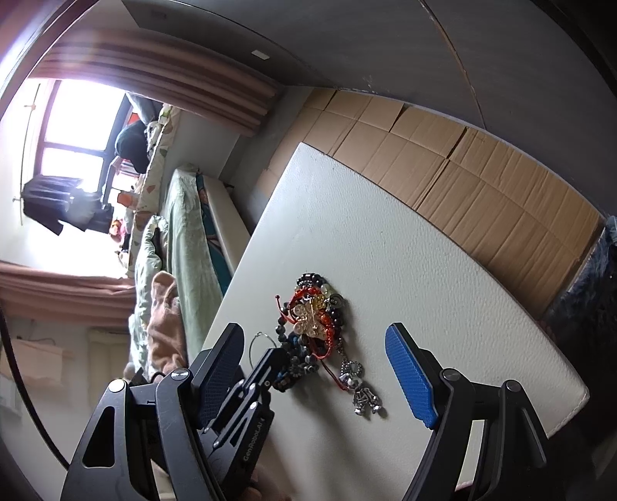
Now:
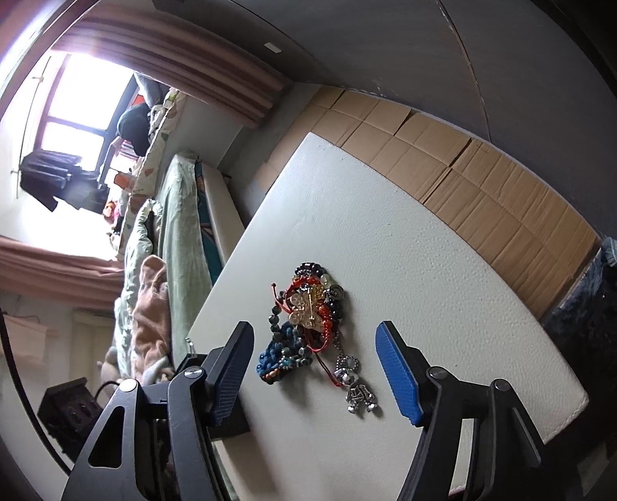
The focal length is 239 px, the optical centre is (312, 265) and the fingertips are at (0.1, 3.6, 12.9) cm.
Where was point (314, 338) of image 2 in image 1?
[318, 345]
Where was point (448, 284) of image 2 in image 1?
[441, 289]
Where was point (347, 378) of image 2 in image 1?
[351, 382]
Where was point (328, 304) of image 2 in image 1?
[329, 313]
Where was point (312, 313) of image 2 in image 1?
[314, 322]
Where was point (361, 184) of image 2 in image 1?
[354, 193]
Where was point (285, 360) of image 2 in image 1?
[294, 368]
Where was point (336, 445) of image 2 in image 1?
[346, 446]
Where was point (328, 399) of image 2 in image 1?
[336, 403]
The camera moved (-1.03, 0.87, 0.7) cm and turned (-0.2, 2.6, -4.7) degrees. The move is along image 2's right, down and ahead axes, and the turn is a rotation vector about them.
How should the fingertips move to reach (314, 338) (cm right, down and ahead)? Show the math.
Match in image 1: (318, 345)
Lens distortion: small
With the camera's turn undone = (318, 345) rotated by (0.2, -2.6, 4.7) degrees = (301, 344)
Shift in x = 301 - 314 = -13 px
Pixels from centre = 301 - 312 = -11 px
Depth = (focal length * move right - pixels from centre * move ahead) / shift = (239 * (-1.03) - (-11) * 0.7) / (-13) = (-246.17 - (-7.7)) / (-13) = -238.47 / (-13) = 18.3 cm
Right of the camera = (x - centre x) * depth / focal length = (314 - 312) * 18.3 / 239 = 0.2 cm
Down from the camera = (y - centre y) * depth / focal length = (338 - 265) * 18.3 / 239 = 5.6 cm
From the fingertips = (right, down, depth) - fingertips = (0.2, 5.6, 18.3) - (0.1, 3.6, 12.9) = (0.1, 2.0, 5.4) cm
Would the fingertips close on that exact spot? no
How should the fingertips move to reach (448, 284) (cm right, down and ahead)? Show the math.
Match in image 1: (441, 289)
Lens distortion: too large to triangulate
Estimated depth ~ 13.0 cm
Right of the camera ~ 8.5 cm
Down from the camera ~ 1.2 cm
From the fingertips = (right, down, depth) - fingertips = (8.5, 1.2, 13.0) - (0.1, 3.6, 12.9) = (8.4, -2.4, 0.1) cm
Would the fingertips close on that exact spot? no
